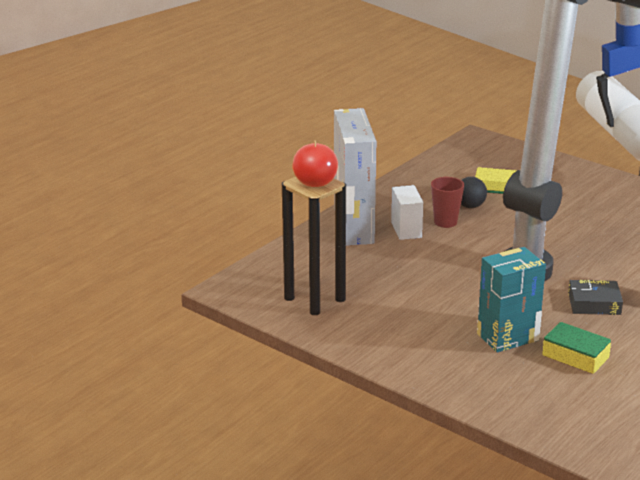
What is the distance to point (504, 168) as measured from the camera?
2.859m

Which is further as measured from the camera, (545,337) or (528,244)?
(528,244)

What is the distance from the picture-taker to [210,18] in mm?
6174

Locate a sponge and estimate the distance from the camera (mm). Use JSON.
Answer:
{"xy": [576, 347], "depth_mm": 2180}

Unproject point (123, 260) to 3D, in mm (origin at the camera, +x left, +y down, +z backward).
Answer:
(635, 66, -4181)

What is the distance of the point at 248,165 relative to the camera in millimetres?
4783

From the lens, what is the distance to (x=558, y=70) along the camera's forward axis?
2.260m

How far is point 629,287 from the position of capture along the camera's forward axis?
2.419 m

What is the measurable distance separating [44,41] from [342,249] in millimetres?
3908

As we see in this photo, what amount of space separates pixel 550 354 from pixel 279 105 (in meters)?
3.191

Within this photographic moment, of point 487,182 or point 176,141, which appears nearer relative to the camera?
point 487,182

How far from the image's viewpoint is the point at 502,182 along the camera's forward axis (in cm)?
273.8

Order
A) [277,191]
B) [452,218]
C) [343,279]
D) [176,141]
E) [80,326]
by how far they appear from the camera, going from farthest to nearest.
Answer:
[176,141], [277,191], [80,326], [452,218], [343,279]

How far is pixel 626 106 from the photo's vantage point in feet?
8.505

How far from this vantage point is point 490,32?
19.047ft

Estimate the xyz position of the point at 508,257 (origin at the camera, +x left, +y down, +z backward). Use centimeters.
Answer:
(-32.2, 3.0, -220.7)

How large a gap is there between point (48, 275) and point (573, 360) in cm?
230.9

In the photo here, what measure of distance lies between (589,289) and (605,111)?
416mm
